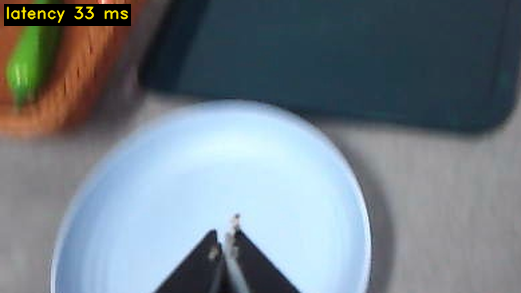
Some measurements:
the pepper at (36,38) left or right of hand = Left
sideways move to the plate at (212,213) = 0.009 metres left
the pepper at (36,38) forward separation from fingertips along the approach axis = 0.374 metres
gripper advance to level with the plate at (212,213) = 0.245 metres
